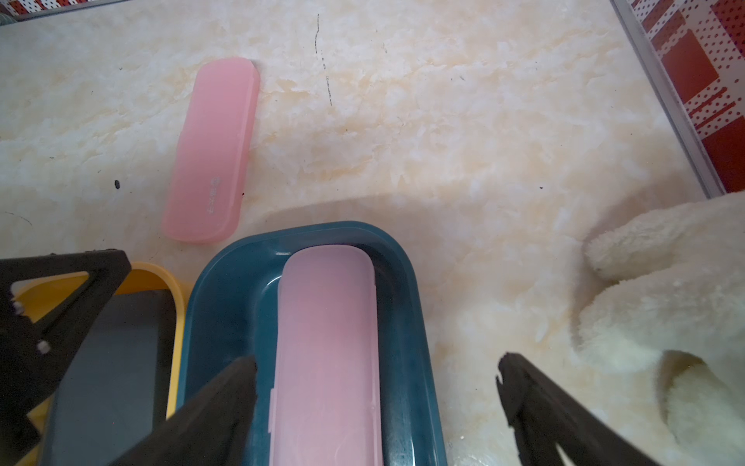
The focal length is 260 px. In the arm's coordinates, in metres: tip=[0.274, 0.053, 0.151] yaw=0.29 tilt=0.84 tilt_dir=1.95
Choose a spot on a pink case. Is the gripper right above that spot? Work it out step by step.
Pink case: pixel (324, 403)
Going straight down, the gripper lands at: (396, 358)
Error right in the image ≈ -0.052 m
Error up in the image ≈ -0.027 m
Image right, in the arm's axes = (cos(yaw), sin(yaw)) = (cos(0.29), sin(0.29)) = (0.958, 0.286)
Image up, in the arm's axes = (-sin(yaw), cos(yaw)) = (-0.286, 0.958)
Move = error right × image right + error up × image up = -0.052 × (0.958, 0.286) + (-0.027) × (-0.286, 0.958) = (-0.042, -0.041) m
New position = tip + move = (0.274, 0.053) + (-0.042, -0.041) = (0.232, 0.012) m
Distance to move = √((-0.042)² + (-0.041)²) = 0.059 m
Lined up (within 0.02 m)? 0.059 ≥ 0.02, so no
